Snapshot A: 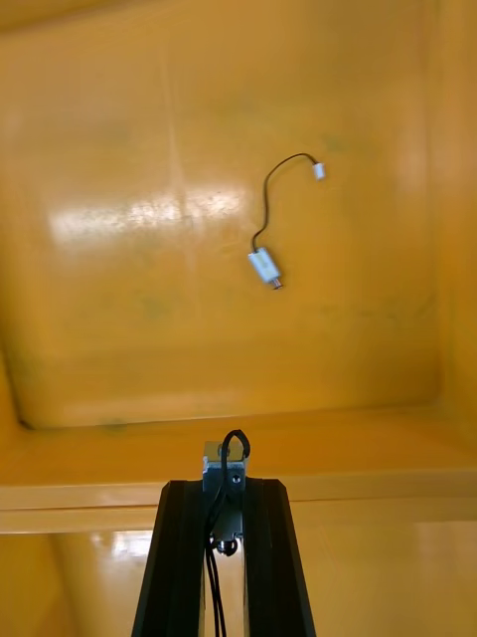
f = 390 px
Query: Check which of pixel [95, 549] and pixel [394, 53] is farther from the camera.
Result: pixel [95, 549]
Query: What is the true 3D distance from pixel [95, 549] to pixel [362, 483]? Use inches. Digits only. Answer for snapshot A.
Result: 9.0
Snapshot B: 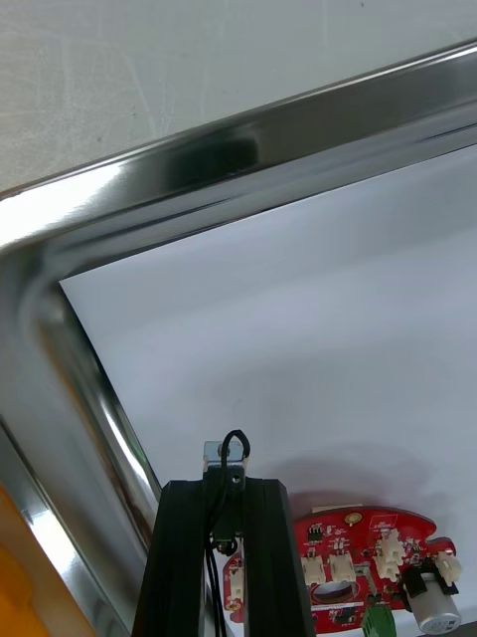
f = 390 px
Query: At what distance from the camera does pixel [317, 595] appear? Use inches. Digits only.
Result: 6.4
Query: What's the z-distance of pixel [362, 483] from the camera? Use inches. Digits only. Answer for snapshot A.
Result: 7.9
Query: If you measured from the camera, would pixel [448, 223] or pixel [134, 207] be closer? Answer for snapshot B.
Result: pixel [134, 207]
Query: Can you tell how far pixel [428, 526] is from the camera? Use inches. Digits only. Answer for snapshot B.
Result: 5.5
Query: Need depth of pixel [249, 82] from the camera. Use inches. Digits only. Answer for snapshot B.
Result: 4.2
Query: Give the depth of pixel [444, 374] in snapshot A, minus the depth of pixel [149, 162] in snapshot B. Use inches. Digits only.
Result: 6.3
